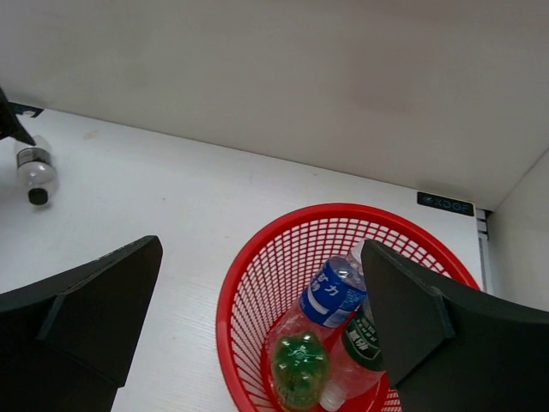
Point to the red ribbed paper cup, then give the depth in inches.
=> I don't see a red ribbed paper cup.
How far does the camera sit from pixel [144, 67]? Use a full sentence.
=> Looking through the camera, pixel [144, 67] is about 24.8 inches away.
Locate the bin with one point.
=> [227, 300]
